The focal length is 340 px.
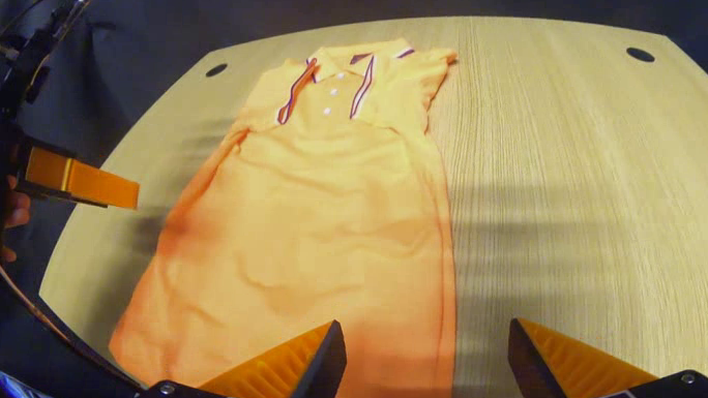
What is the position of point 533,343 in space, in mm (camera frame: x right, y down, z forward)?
(68, 67, 107)

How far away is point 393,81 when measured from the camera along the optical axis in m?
0.396

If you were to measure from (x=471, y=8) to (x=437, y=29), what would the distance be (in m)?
0.097

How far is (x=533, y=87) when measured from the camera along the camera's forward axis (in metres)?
0.342

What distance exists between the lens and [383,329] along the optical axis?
213mm

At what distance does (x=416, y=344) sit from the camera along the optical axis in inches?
7.90

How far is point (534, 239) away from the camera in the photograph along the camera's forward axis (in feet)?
0.742

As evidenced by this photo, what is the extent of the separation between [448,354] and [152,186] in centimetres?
43.3

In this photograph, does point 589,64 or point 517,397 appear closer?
point 517,397

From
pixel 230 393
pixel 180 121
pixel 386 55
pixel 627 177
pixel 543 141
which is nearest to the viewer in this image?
pixel 230 393

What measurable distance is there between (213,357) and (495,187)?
0.292m

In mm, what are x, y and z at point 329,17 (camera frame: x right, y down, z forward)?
(-70, -436, 613)

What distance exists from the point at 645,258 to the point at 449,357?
0.574 ft

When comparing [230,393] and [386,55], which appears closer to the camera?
[230,393]

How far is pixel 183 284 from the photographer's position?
0.281 metres

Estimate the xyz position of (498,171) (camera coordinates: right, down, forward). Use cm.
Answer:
(12.9, -2.9, 27.8)

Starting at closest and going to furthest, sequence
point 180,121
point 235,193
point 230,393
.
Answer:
point 230,393 < point 235,193 < point 180,121

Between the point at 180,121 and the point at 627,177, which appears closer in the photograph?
the point at 627,177

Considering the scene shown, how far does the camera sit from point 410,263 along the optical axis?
23.9 centimetres

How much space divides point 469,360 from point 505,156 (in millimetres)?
208

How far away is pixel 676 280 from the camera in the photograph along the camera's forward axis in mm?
157

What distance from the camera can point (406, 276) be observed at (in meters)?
0.233

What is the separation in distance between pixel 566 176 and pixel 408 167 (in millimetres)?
147
